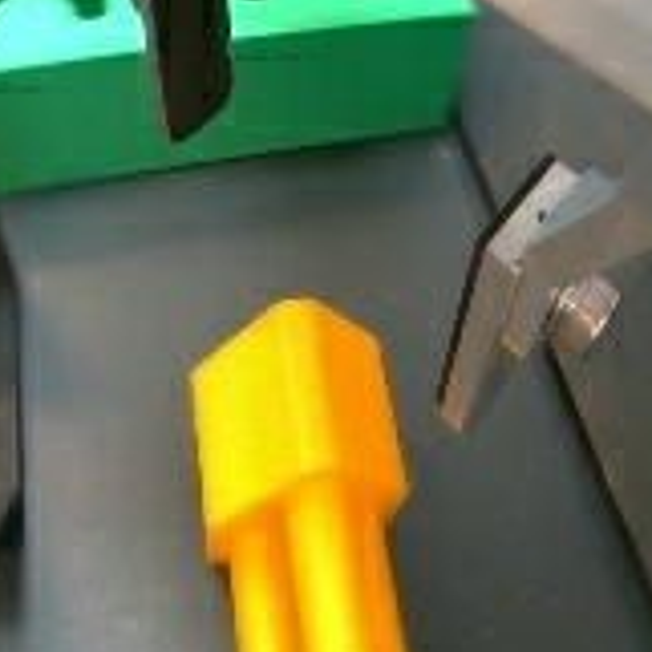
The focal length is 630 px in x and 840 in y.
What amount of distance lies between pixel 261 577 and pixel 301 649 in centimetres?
1.9

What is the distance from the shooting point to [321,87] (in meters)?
0.282

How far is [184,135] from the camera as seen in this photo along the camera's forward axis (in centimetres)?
16.5

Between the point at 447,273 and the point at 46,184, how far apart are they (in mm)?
179

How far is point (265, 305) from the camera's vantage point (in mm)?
261

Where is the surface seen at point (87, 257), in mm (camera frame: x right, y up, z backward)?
(-101, 22, -262)

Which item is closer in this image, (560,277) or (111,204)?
(560,277)

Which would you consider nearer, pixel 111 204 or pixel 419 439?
pixel 419 439

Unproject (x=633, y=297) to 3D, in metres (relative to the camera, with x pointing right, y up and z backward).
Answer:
(0.113, 0.008, -0.239)

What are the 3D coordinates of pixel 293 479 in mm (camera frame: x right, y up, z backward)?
(-9, -31, -168)

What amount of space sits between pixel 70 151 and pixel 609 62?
244 millimetres

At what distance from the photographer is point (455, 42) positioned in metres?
0.287

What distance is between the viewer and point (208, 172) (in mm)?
291

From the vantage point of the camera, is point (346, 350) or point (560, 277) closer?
point (560, 277)

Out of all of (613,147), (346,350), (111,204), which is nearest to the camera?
(346,350)

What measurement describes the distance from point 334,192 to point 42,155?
0.128 metres

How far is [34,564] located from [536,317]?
0.568ft

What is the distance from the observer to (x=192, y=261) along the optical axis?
10.50 inches

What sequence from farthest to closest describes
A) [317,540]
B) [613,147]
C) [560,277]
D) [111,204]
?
[111,204], [613,147], [317,540], [560,277]

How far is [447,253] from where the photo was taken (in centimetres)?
28.3

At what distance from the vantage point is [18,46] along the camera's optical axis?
24.1 centimetres

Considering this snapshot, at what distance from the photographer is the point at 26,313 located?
0.247m

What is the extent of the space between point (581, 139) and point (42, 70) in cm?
21.7
